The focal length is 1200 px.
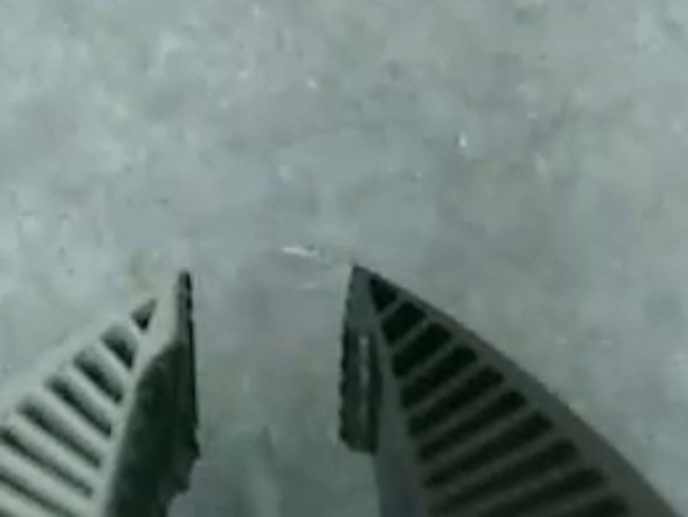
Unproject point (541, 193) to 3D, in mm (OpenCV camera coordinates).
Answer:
(28, -9, 171)

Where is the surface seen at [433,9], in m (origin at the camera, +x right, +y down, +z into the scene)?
(0.013, -0.037, 0.174)

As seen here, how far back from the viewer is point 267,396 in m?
0.156

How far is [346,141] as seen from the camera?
0.547 ft

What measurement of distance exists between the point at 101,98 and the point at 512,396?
7.6cm

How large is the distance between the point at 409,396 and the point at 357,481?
0.149 ft

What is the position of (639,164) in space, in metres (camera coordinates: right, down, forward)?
(0.043, -0.014, 0.175)

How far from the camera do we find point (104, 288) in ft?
0.505

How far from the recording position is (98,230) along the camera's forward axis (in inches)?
6.15

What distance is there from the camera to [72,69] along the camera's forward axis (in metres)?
0.160

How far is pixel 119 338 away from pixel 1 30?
0.203 feet

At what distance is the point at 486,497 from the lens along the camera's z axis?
100mm

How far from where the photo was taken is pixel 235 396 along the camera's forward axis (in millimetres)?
155

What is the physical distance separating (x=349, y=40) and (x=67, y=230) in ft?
0.159

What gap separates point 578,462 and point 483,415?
0.010 m

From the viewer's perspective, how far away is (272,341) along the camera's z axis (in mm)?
158

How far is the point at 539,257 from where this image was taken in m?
0.169

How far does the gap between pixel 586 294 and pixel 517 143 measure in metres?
0.023
